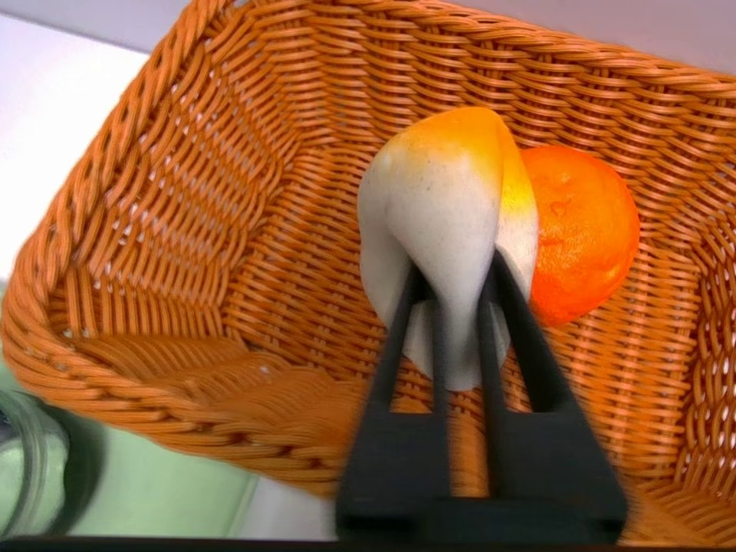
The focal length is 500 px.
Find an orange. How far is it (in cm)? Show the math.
Position in the image: (581, 229)
Endpoints: (578, 150), (589, 311)
Span in pixels = sqrt((589 - 578)**2 + (311 - 150)**2) = 161 px
Actual span ~ 6.2 cm
Depth = focal length * actual span / span in pixels = 500 * 6.2 / 161 = 19.3 cm
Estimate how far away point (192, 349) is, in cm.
19.6
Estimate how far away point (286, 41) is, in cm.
23.5
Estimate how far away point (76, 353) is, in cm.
15.3
